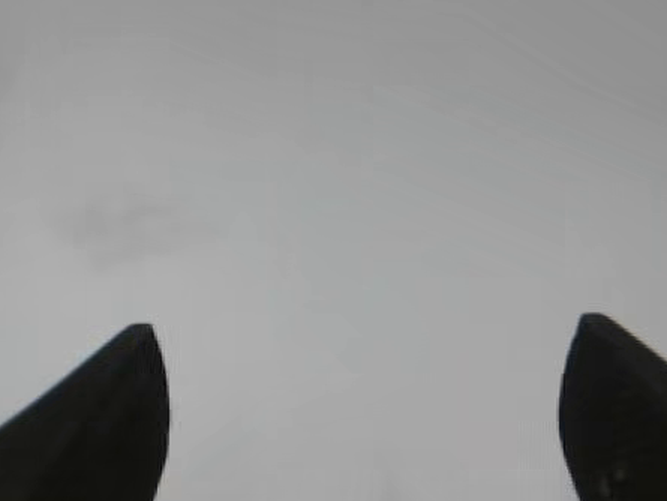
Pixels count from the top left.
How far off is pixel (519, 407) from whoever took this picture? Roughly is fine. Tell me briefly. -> 28 cm or so.
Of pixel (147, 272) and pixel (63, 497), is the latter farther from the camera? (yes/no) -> no
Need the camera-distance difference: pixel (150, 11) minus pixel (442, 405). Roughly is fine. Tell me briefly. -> About 6 cm.
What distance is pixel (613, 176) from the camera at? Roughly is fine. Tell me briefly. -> I'd say 32 cm.
